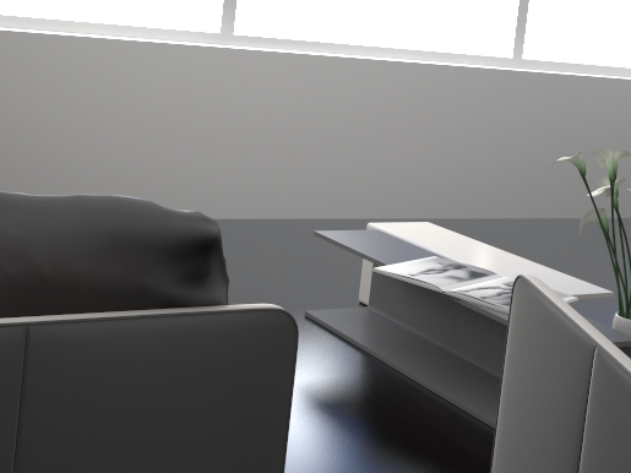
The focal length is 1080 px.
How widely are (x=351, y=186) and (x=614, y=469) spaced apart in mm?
4216

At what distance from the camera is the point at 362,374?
3.54m

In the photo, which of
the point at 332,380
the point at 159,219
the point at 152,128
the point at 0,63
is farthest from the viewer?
the point at 152,128

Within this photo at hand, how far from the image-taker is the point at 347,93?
5.72 meters

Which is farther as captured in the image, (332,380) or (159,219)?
(332,380)

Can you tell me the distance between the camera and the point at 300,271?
469 centimetres

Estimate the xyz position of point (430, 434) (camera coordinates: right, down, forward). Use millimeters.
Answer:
(313, 533, 3139)

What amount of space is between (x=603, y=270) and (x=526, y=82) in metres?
1.38

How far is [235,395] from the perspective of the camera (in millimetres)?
1771

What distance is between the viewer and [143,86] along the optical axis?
202 inches

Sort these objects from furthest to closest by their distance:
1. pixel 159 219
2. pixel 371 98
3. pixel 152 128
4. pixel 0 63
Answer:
pixel 371 98, pixel 152 128, pixel 0 63, pixel 159 219

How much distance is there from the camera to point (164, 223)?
64.8 inches

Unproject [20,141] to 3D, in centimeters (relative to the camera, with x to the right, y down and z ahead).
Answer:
(-136, -43, 490)

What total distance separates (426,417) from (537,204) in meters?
3.52

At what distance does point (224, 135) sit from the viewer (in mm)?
5415

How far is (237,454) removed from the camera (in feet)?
5.90

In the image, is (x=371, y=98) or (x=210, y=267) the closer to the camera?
(x=210, y=267)

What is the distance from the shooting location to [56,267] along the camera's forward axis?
1.71 metres

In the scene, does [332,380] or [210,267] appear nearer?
[210,267]

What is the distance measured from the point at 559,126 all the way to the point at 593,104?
290 millimetres

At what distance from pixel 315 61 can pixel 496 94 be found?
123cm

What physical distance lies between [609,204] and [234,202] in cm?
259

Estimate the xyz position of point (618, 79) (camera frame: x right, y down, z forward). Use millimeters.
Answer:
(1852, -964, 6660)
